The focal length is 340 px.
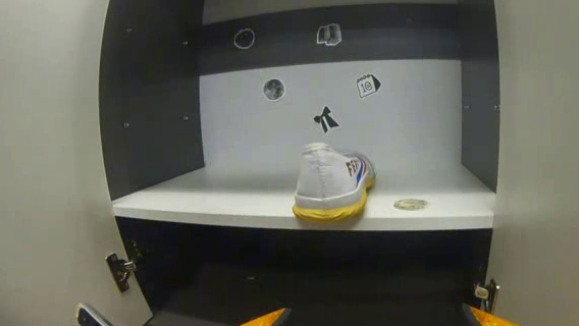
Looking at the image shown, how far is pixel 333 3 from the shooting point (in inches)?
20.41

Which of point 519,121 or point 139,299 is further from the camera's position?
point 139,299

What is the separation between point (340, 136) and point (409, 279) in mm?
295

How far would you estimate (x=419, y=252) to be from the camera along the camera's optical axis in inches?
21.19

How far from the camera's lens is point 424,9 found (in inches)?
18.61

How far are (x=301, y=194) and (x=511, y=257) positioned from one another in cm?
19.1

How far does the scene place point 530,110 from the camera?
181 millimetres

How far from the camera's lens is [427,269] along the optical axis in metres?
0.47

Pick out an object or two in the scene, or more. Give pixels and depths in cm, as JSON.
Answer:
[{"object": "shoe cabinet", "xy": [150, 68], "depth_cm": 47.4}]

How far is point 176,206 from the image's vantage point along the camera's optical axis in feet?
1.24

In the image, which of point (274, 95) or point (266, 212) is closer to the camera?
point (266, 212)

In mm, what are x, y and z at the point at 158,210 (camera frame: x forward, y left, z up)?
(365, 159, -60)

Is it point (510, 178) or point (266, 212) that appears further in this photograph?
point (266, 212)

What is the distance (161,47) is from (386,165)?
45.4cm

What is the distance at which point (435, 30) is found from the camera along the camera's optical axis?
0.47 metres

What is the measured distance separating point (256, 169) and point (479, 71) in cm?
41.7

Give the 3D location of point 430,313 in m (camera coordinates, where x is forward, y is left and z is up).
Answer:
(0.358, -0.174, -0.227)

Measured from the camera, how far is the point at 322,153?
26.8cm
